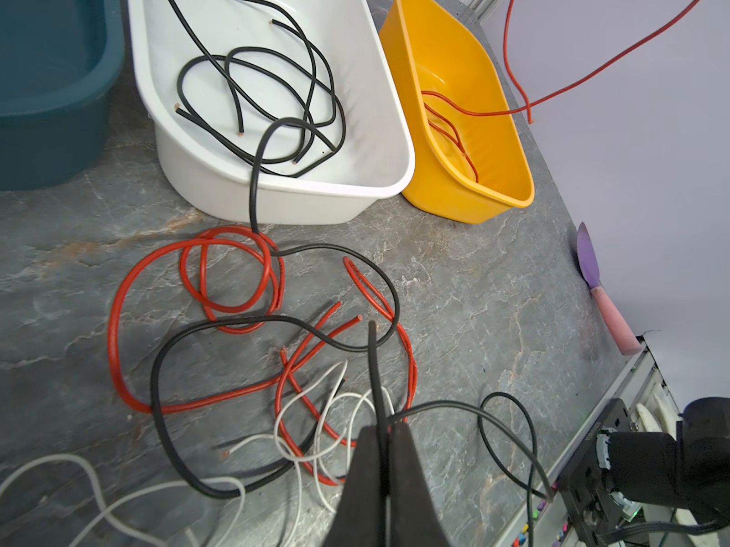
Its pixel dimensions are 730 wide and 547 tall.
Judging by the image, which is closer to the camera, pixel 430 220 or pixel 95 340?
pixel 95 340

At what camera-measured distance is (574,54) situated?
1.837 ft

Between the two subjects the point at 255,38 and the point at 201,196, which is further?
the point at 255,38

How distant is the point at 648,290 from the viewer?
0.527 meters

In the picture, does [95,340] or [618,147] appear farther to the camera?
[618,147]

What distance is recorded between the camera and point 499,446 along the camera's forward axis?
0.869ft

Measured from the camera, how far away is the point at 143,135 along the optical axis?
193mm

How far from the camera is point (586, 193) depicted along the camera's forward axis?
57.0cm

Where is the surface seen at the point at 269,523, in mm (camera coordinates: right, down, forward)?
(-49, 121, 162)

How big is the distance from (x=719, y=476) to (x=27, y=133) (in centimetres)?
46.7

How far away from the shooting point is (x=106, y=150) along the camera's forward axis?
0.179 meters

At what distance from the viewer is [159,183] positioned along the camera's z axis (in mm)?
188

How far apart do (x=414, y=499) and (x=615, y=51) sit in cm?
74.1

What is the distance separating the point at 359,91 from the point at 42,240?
22.9cm

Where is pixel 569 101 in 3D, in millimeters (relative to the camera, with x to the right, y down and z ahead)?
(394, -311, 573)

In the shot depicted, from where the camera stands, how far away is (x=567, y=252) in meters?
0.481

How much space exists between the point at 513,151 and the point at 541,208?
0.585 ft

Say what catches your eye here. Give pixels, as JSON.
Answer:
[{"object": "black cable", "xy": [374, 369]}]
